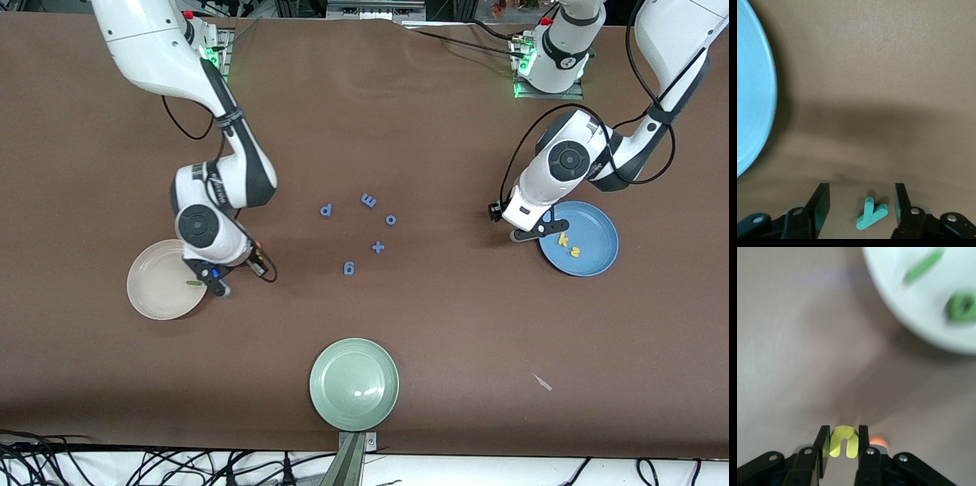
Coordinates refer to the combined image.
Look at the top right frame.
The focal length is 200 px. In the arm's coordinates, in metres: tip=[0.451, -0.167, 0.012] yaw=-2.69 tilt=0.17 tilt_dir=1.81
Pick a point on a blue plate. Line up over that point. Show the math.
Blue plate: at (739, 121)
Going straight down, the gripper lands at: (863, 178)
Error right in the image ≈ -0.103 m
Error up in the image ≈ 0.058 m
Image right, in the arm's axes = (cos(yaw), sin(yaw)) = (cos(-2.69), sin(-2.69)) = (-0.900, -0.436)
Image up, in the arm's axes = (-sin(yaw), cos(yaw)) = (0.436, -0.900)
Move = error right * image right + error up * image up = -0.103 * (-0.900, -0.436) + 0.058 * (0.436, -0.900) = (0.118, -0.007) m
Goal = tip + move = (0.451, -0.167) + (0.118, -0.007) = (0.569, -0.174) m
Length of the move = sqrt(0.118^2 + (-0.007)^2) = 0.118 m
Already lined up (within 0.02 m)? 0.118 >= 0.02, so no
